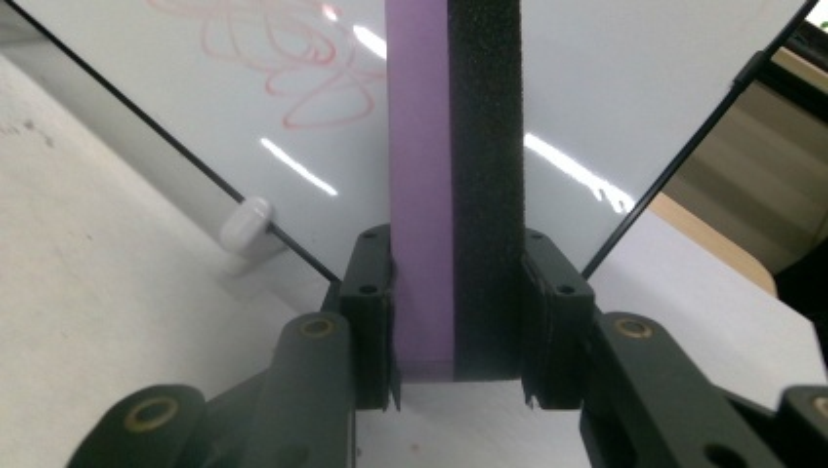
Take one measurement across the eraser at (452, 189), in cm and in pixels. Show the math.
True size ≈ 2.3 cm
Edge pixels: (391, 191), (522, 188)
Size in the image = √((522 - 391)² + (191 - 188)²) = 131 px
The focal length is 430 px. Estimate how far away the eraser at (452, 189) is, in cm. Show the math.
Distance from the camera = focal length × true size / size in the image = 430 × 2.3 / 131 = 7.5 cm
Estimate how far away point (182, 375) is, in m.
0.14
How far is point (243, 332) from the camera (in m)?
0.16
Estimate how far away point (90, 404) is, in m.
0.13
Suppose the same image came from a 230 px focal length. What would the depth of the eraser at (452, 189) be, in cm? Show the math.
Distance from the camera = focal length × true size / size in the image = 230 × 2.3 / 131 = 4.0 cm
